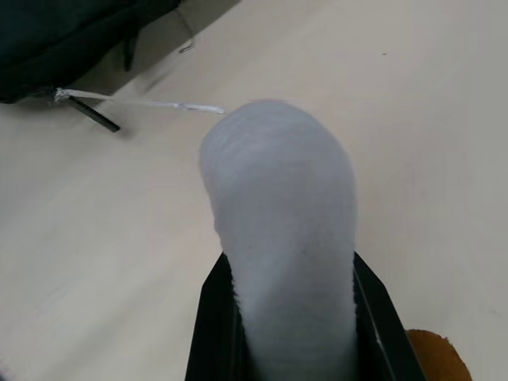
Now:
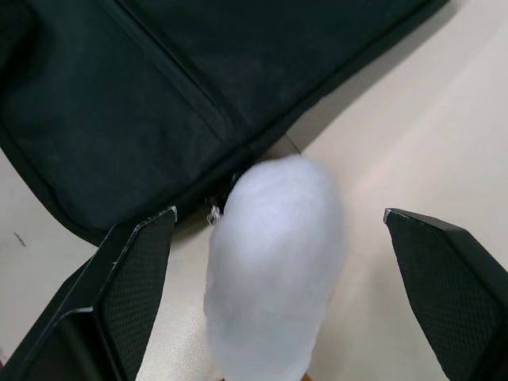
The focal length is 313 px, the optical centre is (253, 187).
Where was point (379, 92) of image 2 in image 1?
out of view
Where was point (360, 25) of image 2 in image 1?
out of view
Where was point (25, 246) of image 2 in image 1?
out of view
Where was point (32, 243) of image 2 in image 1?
out of view
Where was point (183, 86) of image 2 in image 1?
out of view
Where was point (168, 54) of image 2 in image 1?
out of view
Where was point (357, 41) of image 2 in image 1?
out of view
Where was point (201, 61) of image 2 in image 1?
out of view
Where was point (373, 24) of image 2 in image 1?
out of view
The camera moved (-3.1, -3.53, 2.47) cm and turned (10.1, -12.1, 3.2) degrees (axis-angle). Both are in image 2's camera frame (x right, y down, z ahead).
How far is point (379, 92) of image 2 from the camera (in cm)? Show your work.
Match in image 1: out of view, so can't triangulate
Depth ≈ 19.3 cm
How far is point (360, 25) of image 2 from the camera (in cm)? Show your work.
Match in image 1: out of view, so can't triangulate
Depth ≈ 17.3 cm
